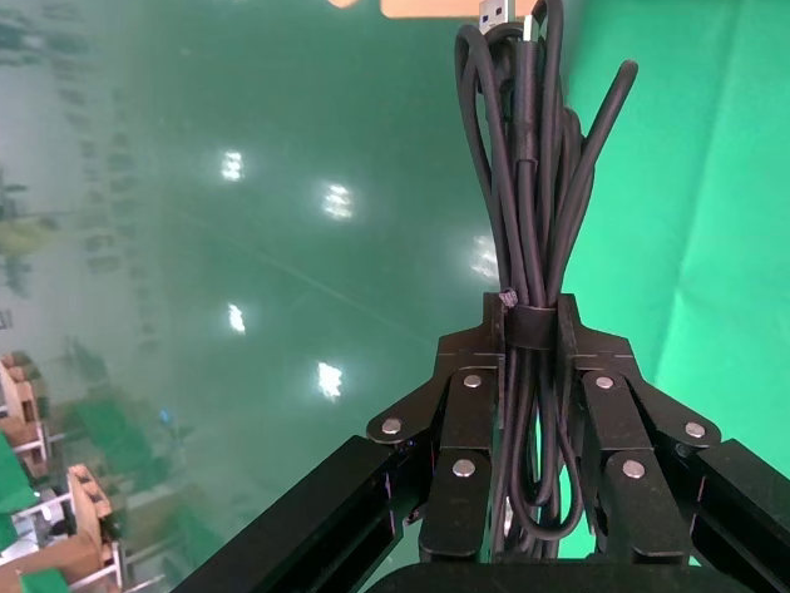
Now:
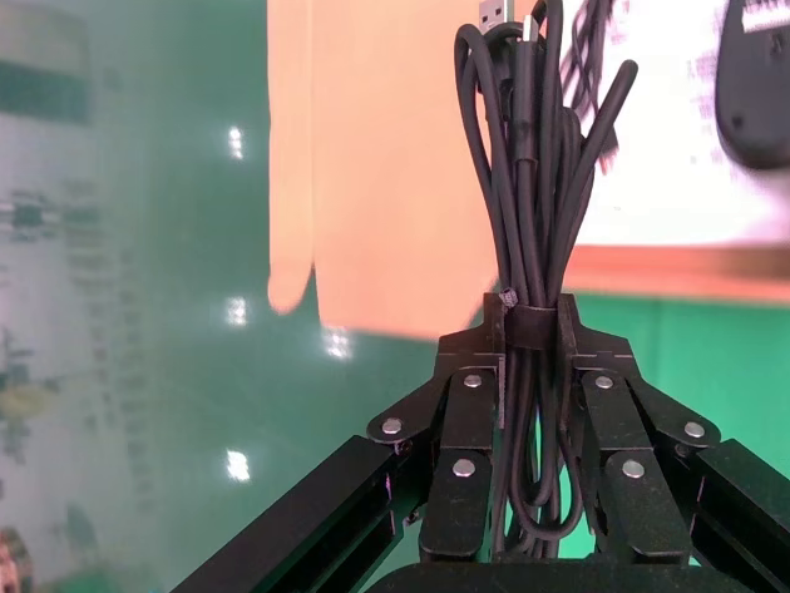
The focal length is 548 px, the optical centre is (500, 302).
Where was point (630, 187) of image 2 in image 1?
out of view
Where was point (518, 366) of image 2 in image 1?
moved
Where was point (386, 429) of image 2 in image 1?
on the gripper
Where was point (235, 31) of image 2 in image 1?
out of view
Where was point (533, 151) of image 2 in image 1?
moved
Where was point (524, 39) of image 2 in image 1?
moved
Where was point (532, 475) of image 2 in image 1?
on the gripper
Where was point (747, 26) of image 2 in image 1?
out of view
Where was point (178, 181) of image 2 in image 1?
out of view
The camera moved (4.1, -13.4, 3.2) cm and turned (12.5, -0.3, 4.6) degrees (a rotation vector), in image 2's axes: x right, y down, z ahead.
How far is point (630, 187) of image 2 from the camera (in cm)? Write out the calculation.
In image 1: out of view, so can't triangulate
Depth ≈ 31.7 cm
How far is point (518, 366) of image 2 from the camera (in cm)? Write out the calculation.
In image 1: it moved, so can't triangulate
Depth ≈ 15.4 cm
